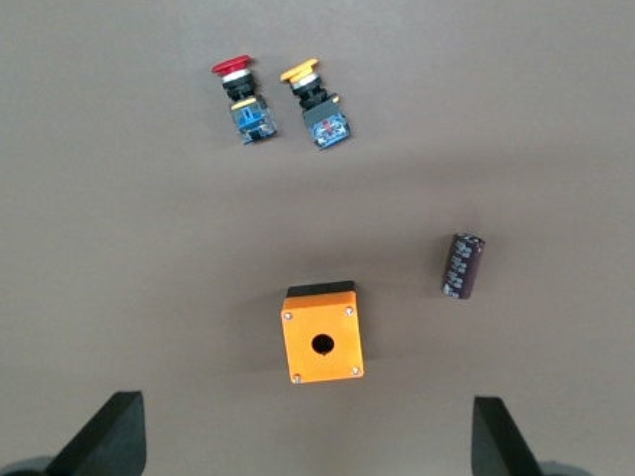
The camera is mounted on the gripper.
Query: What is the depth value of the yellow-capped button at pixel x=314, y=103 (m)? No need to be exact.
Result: Its depth is about 0.52 m.
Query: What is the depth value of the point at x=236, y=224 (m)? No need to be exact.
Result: Its depth is about 0.58 m.
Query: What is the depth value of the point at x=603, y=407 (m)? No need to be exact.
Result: Its depth is about 0.62 m.
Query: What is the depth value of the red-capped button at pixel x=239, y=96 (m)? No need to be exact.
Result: Its depth is about 0.52 m.
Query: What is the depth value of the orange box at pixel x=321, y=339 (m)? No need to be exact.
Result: Its depth is about 0.56 m.
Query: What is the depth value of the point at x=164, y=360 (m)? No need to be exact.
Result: Its depth is about 0.63 m.
